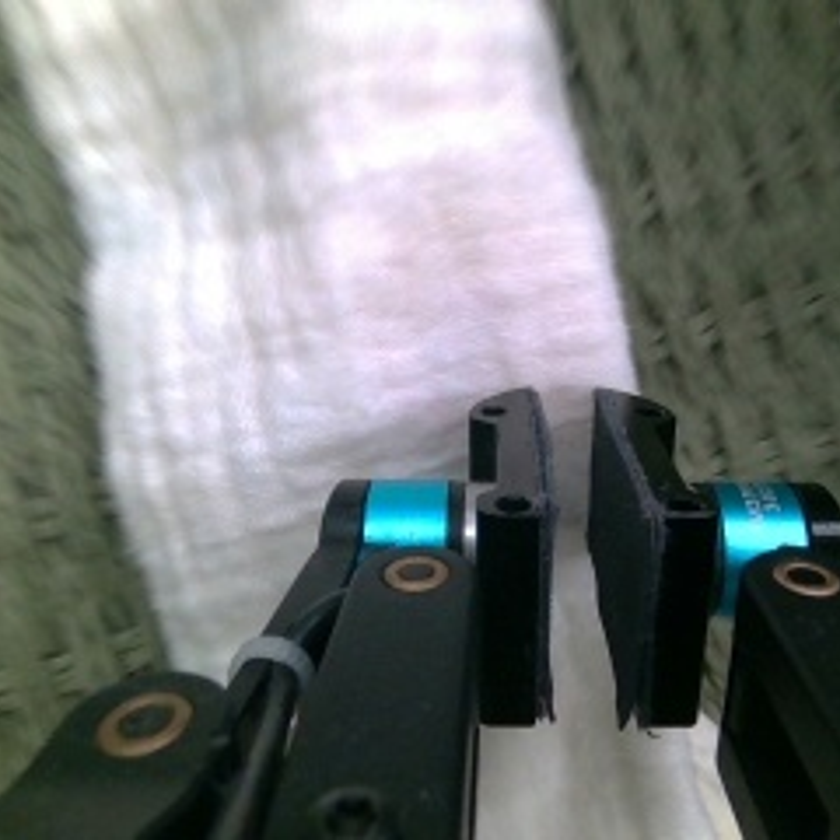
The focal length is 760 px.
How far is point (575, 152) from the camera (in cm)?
13.0
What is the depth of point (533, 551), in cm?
7.9
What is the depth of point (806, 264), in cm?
13.6
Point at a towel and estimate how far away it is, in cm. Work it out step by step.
Position in the image: (327, 278)
Edge pixels: (109, 478), (627, 357)
Size in the image = sqrt((627 - 109)^2 + (478 - 357)^2) = 532 px
Physical size: about 8.9 cm
Depth = focal length * physical size / size in the image = 760 * 8.9 / 532 = 12.7 cm
